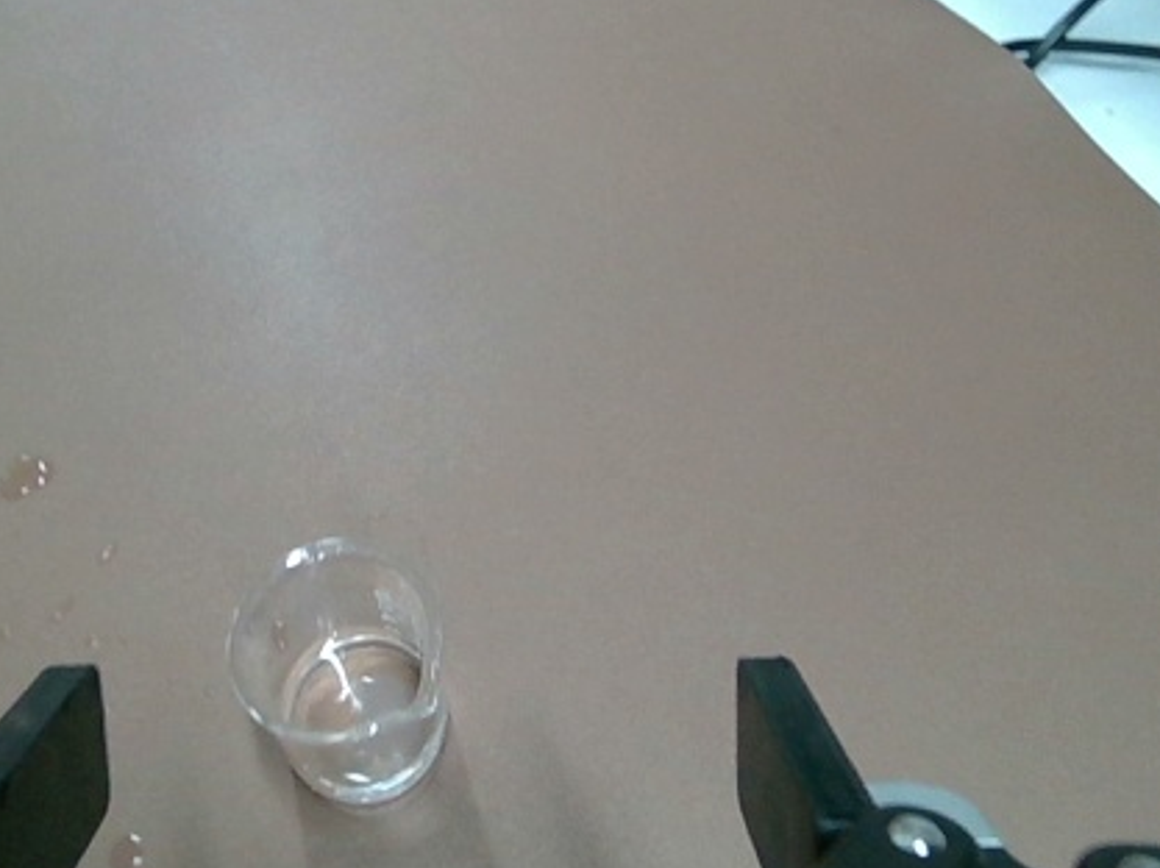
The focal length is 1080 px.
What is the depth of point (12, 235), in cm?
42.6
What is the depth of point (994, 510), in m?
0.329
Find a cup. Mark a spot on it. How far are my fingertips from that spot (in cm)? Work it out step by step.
Where the fingertips would meet: at (425, 674), depth ≈ 16.4 cm
Cup: at (337, 632), depth ≈ 31.4 cm
Ahead = object depth − fingertip depth = 31.4 − 16.4 = 15.0 cm
Right of the fingertips ≈ -3.5 cm
Down from the fingertips ≈ 4.3 cm
Straight-line distance = √(ahead² + right² + down²) = √(15.0² + (-3.5)² + 4.3²) = 16.0 cm
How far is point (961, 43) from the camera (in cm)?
47.5
